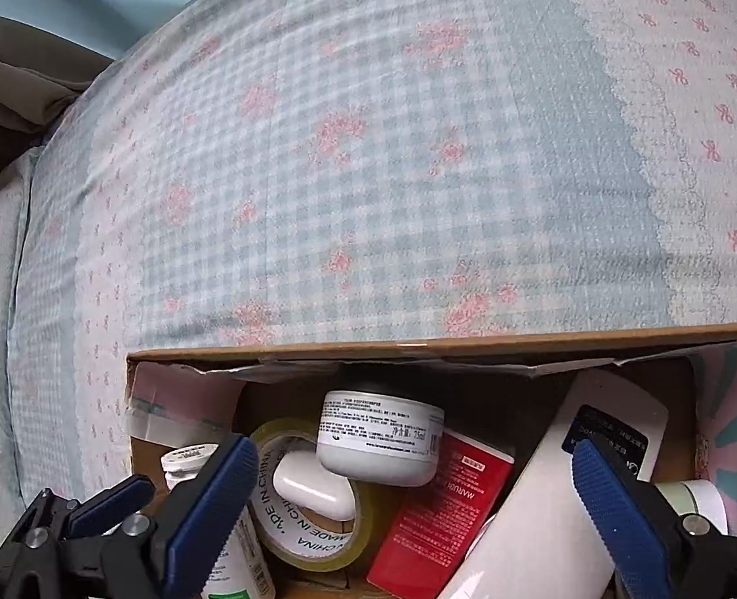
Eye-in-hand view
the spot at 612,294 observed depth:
18 cm.
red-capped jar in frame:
No.
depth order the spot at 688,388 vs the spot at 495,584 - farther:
The spot at 688,388.
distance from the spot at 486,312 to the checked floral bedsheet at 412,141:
12 cm.
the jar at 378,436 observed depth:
15 cm.
